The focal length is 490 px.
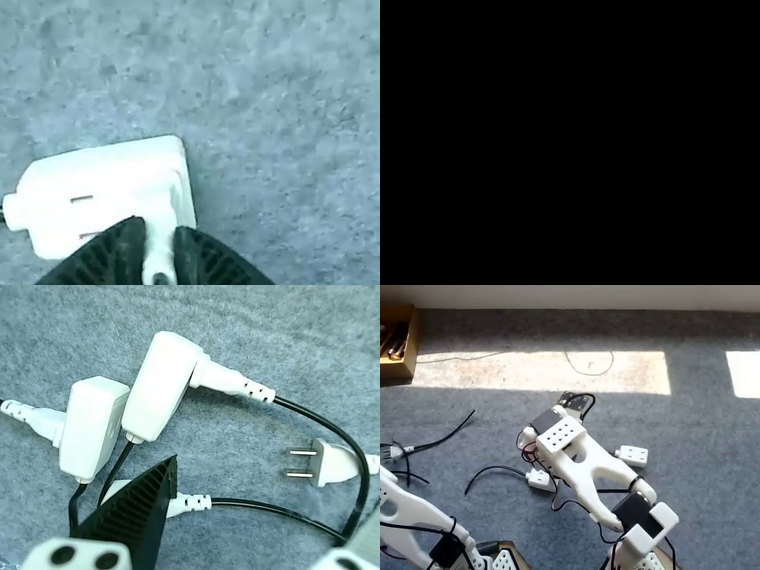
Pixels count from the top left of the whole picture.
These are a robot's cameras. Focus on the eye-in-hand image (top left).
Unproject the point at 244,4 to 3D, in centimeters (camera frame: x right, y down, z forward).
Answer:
(1.5, -3.7, 13.3)

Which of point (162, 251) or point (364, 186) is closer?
point (162, 251)

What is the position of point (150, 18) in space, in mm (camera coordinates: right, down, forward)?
(-11, -34, 133)

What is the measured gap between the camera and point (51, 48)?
135mm

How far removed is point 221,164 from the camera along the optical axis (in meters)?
0.154

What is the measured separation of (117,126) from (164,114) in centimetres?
1.5

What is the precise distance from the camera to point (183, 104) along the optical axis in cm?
14.4

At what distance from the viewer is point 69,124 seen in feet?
0.476

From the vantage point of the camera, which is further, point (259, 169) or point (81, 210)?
point (259, 169)

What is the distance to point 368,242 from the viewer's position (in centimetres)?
17.1

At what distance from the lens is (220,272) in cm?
10.9

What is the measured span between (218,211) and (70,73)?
0.213 ft

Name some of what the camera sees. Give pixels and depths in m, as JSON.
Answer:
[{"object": "white plastic outlet socket block", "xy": [108, 196], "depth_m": 0.134}, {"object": "small white two-prong plug", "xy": [159, 266], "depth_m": 0.114}, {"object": "grey carpet floor", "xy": [357, 51], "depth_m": 0.140}]

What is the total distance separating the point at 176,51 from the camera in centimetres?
13.7

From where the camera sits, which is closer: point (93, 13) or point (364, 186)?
point (93, 13)

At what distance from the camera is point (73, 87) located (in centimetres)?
14.0

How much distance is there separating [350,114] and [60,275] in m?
0.097
